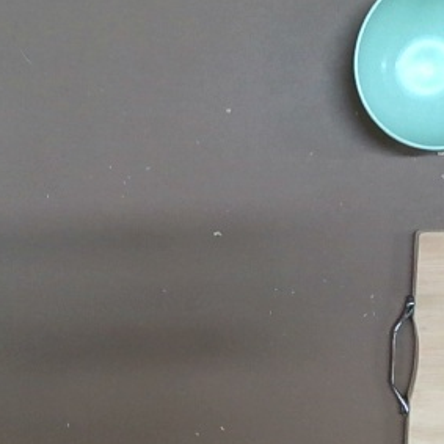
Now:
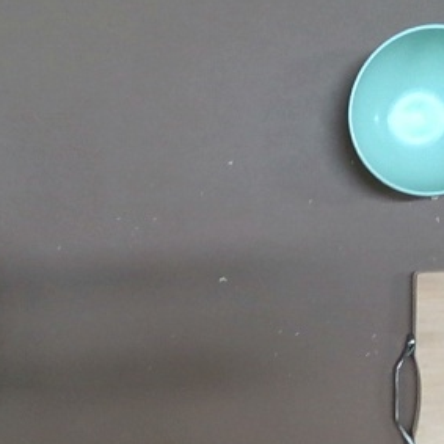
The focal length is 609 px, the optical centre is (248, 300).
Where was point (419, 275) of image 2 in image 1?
[422, 234]
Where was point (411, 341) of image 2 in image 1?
[410, 302]
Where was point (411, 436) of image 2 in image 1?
[406, 400]
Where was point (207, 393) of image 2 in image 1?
[199, 350]
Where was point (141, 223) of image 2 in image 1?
[134, 172]
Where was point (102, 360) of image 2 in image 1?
[92, 313]
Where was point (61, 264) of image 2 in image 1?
[50, 213]
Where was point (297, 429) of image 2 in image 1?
[290, 389]
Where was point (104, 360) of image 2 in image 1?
[93, 313]
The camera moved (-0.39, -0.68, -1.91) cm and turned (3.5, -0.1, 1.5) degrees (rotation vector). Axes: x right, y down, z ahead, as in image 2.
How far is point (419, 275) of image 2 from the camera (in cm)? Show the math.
Same point in image 1: (422, 234)
Lens distortion: small
Without the rotation = (422, 234) rotated by (-3.5, 0.1, -1.5) degrees = (421, 267)
Parallax in y = 267 - 275 = -8 px, too small to triangulate
Depth by eye ≈ 56.0 cm
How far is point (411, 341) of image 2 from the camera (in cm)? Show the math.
Same point in image 1: (410, 302)
Lens distortion: small
Without the rotation = (410, 302) rotated by (-3.5, 0.1, -1.5) degrees = (412, 335)
Parallax in y = 335 - 341 = -6 px, too small to triangulate
Depth by eye ≈ 57.6 cm
